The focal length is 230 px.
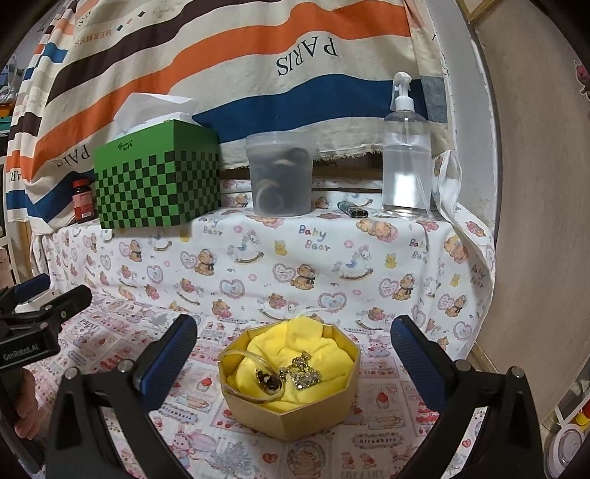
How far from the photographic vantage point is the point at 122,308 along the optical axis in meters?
0.29

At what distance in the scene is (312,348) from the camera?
0.681ft

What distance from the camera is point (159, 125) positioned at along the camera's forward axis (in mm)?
218

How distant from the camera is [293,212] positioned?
0.28 metres

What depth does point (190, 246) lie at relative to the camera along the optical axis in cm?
28.3

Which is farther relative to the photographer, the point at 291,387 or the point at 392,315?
the point at 392,315

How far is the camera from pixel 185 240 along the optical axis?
281 mm

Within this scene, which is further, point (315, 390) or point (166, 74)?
point (166, 74)

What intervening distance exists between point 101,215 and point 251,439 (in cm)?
36.3

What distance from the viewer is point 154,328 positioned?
26.2 centimetres

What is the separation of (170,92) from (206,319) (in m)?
0.40

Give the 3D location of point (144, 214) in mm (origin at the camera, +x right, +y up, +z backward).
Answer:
(-199, 35, -256)

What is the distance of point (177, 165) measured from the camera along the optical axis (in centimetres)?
23.7

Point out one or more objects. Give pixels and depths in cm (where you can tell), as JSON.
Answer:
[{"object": "octagonal tan box", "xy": [296, 416], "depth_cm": 12.0}, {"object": "clear lidded tub", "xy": [281, 175]}, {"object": "spray bottle", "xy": [407, 155], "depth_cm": 26.5}, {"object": "clear bangle", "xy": [240, 390]}, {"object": "lighter", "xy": [353, 212], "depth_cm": 26.9}]

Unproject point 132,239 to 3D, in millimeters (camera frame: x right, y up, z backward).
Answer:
(-252, 3, -291)

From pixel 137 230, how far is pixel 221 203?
0.15 metres

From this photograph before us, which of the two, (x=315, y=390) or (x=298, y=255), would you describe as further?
(x=298, y=255)

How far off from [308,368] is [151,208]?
0.863 feet
